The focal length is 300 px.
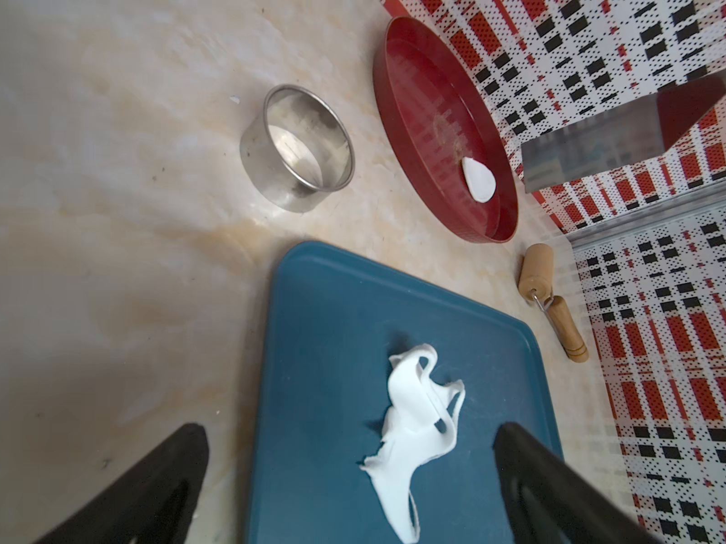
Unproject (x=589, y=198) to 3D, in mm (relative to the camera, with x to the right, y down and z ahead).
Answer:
(522, -159, 735)

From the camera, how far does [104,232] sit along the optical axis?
129 mm

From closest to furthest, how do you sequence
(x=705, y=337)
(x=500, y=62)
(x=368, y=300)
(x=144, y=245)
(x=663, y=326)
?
(x=144, y=245)
(x=368, y=300)
(x=500, y=62)
(x=705, y=337)
(x=663, y=326)

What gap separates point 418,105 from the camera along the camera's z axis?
0.395 m

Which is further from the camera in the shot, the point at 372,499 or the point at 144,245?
the point at 372,499

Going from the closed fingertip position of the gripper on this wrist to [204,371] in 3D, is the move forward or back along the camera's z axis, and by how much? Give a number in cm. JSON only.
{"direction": "forward", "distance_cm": 4.7}

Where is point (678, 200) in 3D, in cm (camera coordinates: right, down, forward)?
(68.1, -14.6, 69.5)

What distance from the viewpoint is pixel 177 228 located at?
151mm

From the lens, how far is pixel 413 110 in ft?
1.259

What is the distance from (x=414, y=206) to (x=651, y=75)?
0.518 meters

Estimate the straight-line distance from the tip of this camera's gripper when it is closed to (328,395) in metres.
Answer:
0.089

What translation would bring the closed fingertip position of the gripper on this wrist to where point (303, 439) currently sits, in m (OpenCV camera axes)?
(-0.027, 0.035, 0.068)

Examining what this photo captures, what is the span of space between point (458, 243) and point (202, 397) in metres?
0.309

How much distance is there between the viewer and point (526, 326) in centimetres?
40.0

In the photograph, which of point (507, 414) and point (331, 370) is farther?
point (507, 414)

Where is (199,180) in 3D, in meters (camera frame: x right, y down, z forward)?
(-0.092, -0.048, 0.167)

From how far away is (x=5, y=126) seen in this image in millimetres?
115

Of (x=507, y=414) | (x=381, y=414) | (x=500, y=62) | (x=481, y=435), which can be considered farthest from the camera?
(x=500, y=62)

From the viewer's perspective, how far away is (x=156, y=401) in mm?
126

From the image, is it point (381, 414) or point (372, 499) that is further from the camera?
point (381, 414)

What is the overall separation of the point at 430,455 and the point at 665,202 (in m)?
0.834

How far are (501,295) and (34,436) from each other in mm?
428

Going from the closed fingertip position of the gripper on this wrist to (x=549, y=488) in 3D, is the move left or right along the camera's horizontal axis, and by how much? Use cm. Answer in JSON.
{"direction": "right", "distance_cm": 4.7}

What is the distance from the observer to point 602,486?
0.466m

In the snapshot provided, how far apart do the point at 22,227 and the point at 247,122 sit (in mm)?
130

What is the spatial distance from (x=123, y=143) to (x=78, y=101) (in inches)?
0.92

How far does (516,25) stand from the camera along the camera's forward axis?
48.3 cm
